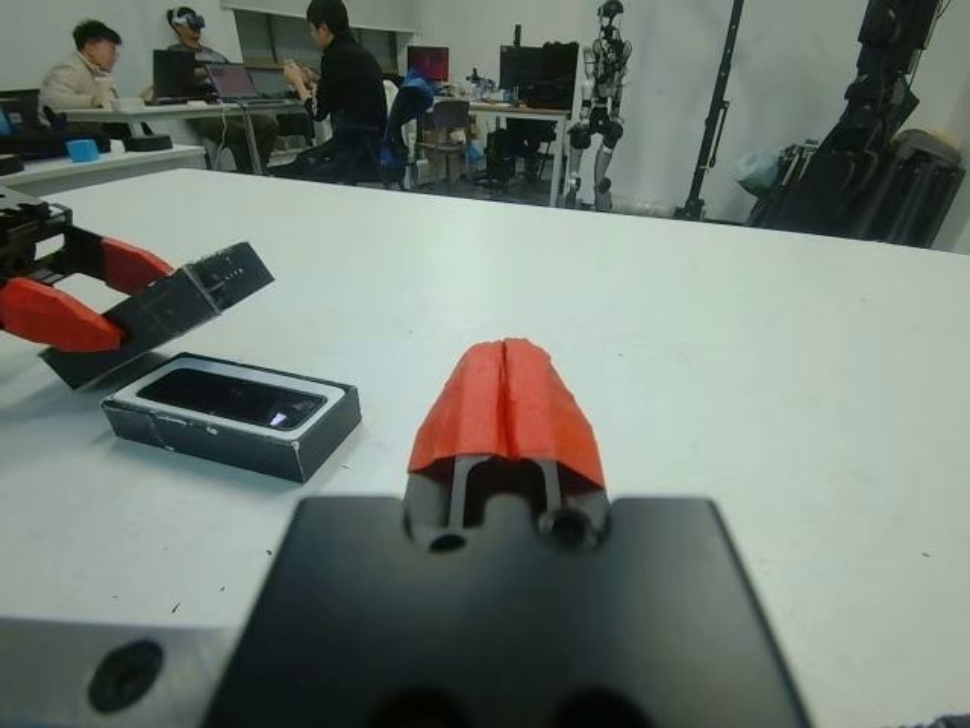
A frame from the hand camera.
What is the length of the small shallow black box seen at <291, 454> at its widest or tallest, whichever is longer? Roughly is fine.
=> 10cm.
